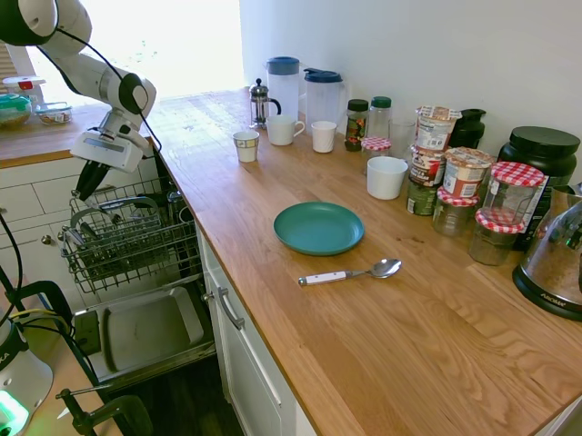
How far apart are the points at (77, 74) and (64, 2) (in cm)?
27.6
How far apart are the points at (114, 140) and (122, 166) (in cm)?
8.8
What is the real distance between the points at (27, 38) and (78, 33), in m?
0.181
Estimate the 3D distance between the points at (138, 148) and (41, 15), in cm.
43.2
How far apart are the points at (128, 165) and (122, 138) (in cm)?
7.2
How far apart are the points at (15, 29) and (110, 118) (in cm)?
44.8
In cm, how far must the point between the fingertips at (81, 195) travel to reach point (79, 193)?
0.8
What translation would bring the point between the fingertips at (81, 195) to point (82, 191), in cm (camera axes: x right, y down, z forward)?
0.8, -1.0, -1.1
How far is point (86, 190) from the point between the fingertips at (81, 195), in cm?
2.2
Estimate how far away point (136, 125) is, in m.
0.919
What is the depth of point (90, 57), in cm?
83.0
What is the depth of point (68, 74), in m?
0.806
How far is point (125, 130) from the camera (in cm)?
86.7
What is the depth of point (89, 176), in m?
0.873
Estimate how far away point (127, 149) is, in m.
0.853
